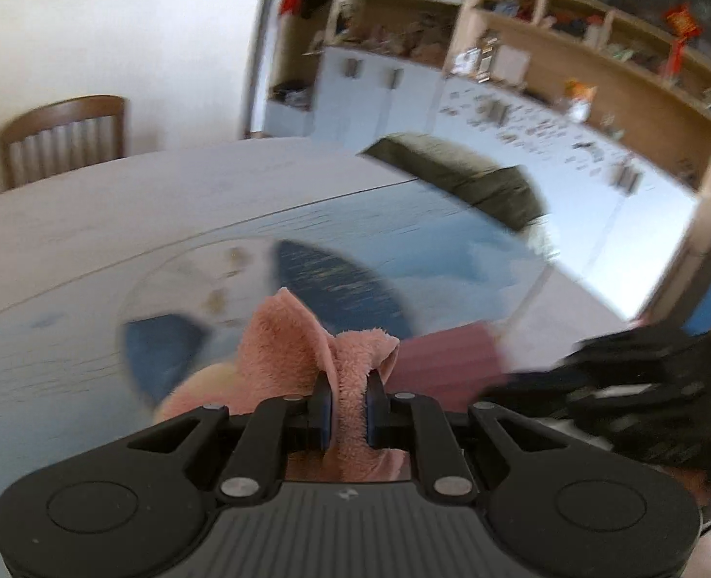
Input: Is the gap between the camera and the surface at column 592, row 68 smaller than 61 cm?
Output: no
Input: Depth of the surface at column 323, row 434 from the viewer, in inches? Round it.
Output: The surface at column 323, row 434 has a depth from the camera of 4 in.
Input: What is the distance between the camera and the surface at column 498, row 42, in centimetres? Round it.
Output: In this image, the depth of the surface at column 498, row 42 is roughly 180 cm.
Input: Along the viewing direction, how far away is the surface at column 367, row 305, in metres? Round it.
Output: The camera sees the surface at column 367, row 305 at a depth of 0.34 m.
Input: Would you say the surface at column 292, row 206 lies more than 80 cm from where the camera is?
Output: no
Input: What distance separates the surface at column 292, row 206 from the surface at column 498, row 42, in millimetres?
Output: A straight line from the surface at column 292, row 206 to the surface at column 498, row 42 would be 2224 mm long.
